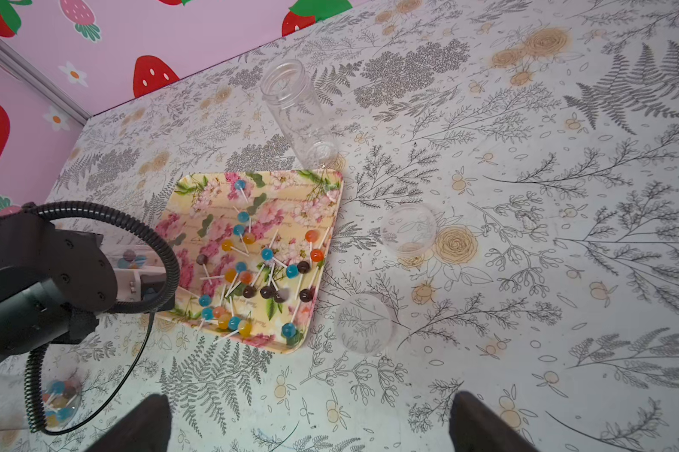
Along the gripper's forward direction, how far do the fingertips have left to the lid at <408, 225>? [inches] Roughly is fine.
9
Fingertips to the flowered tray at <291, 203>: how far? [inches] Roughly is fine.
12
How should I move, left or right, to get my gripper in line with the jar at <291, 98>?
left
How much do the fingers need to go left or right to get in line with the lid at <408, 225>? [inches] Roughly is fine. Positive means right.
4
Range to the jar at <291, 98>? [inches] Roughly is fine.
12
